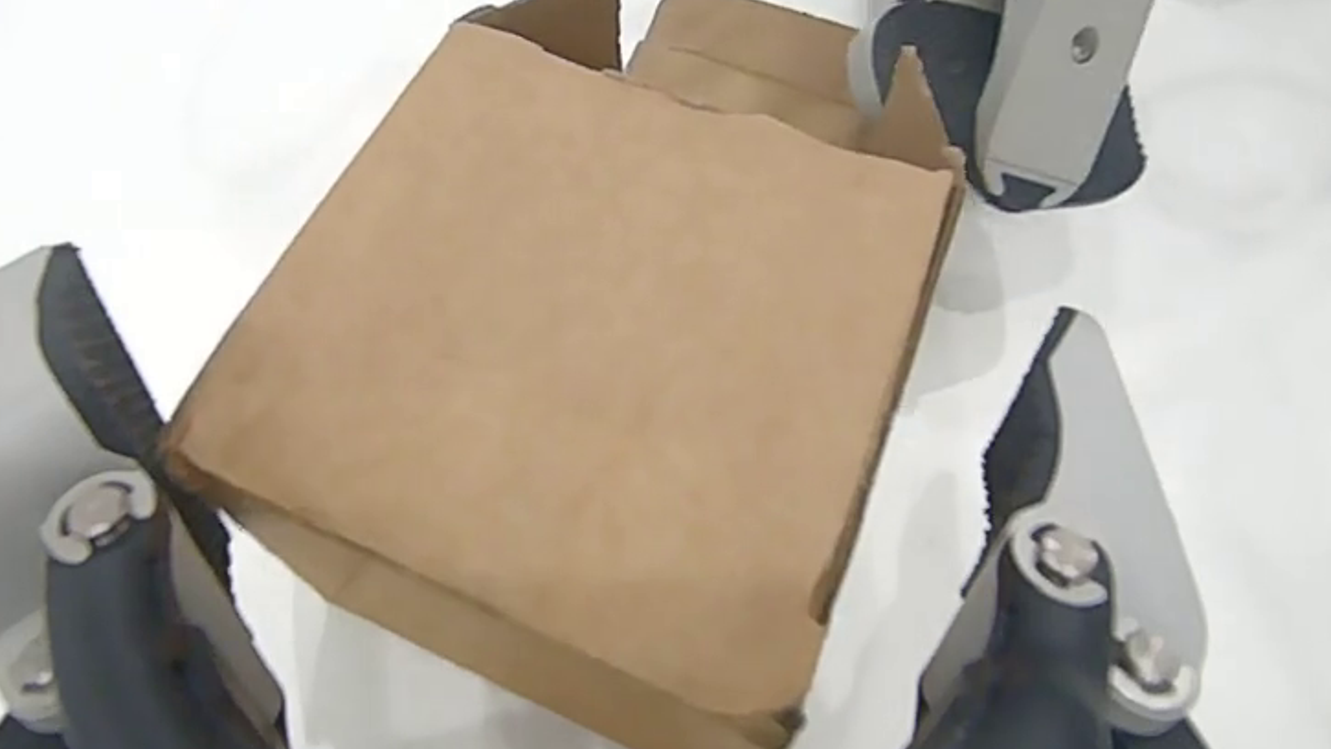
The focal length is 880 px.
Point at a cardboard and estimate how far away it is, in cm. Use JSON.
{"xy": [555, 397], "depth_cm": 9.8}
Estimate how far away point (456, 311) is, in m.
0.10
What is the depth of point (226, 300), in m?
0.21
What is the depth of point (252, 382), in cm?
10.2
